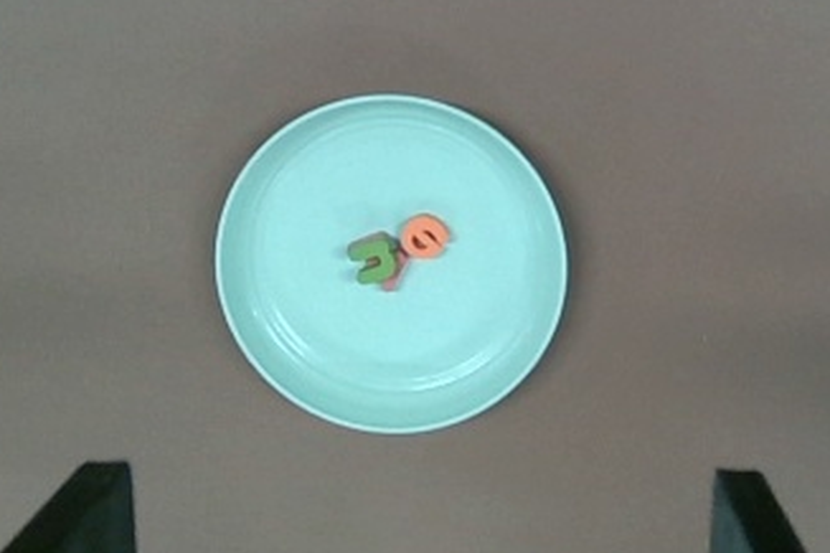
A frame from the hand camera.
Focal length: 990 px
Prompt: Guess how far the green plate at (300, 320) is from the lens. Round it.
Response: About 58 cm.

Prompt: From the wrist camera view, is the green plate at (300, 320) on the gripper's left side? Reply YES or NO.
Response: YES.

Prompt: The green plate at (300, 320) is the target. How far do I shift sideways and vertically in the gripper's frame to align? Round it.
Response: Left: 10 cm; down: 10 cm.

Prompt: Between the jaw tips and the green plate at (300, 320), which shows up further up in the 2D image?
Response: The green plate at (300, 320).

